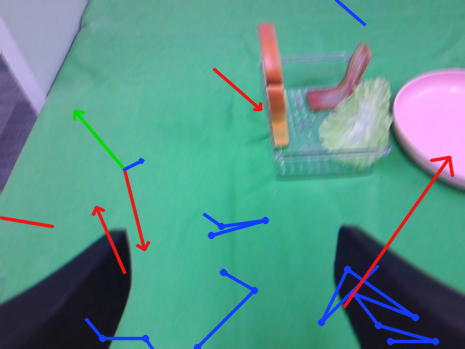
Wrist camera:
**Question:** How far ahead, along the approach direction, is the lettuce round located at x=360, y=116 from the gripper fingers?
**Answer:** 13.8 inches

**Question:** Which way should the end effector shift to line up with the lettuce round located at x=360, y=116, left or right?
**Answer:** right

